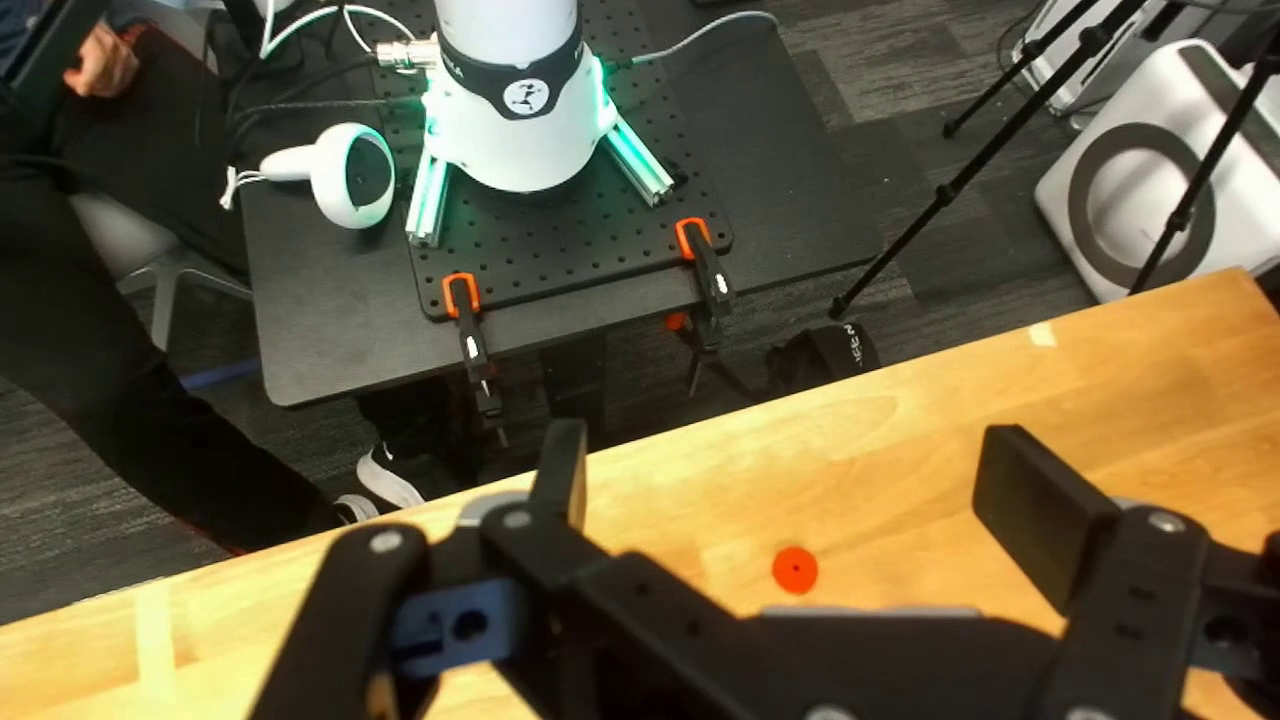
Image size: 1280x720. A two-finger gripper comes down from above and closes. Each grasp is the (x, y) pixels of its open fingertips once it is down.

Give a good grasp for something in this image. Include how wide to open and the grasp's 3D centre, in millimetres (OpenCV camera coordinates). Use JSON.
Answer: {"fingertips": [[682, 280], [729, 267]], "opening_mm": 48, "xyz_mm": [59, -86, 688]}

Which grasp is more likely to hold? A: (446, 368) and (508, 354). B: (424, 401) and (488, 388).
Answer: A

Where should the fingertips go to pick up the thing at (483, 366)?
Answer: [[438, 342], [501, 323]]

